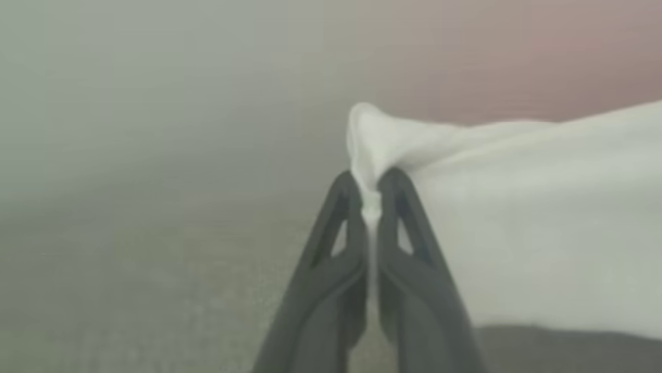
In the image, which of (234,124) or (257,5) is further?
(234,124)

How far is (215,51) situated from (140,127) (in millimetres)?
86

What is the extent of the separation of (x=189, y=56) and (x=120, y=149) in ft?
0.32

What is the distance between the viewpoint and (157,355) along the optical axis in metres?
0.21

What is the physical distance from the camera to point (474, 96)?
0.40m

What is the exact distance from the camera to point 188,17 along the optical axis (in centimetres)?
34.6

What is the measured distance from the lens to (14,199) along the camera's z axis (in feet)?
1.43

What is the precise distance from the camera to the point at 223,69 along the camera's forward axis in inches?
14.70

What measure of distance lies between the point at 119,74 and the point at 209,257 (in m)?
0.19

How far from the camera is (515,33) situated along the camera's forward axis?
0.36 meters

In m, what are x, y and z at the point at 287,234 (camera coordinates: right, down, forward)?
(-0.020, 0.022, 0.252)

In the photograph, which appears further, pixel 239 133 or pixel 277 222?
pixel 239 133

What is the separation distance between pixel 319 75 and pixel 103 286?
20.4cm

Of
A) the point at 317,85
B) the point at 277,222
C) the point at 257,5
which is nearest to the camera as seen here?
the point at 277,222

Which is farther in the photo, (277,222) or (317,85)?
(317,85)

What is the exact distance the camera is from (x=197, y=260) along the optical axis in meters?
0.25

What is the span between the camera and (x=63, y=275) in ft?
0.82

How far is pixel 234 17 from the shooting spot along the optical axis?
0.35 meters

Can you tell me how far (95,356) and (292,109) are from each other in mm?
224

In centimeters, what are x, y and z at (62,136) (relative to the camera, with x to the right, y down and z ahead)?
(-19.5, -3.7, 40.6)

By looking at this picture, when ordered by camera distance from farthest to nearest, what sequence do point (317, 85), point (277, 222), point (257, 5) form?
1. point (317, 85)
2. point (257, 5)
3. point (277, 222)

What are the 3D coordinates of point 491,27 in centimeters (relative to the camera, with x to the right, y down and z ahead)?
(11.3, -11.2, 35.8)

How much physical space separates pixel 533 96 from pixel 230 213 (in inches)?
10.23
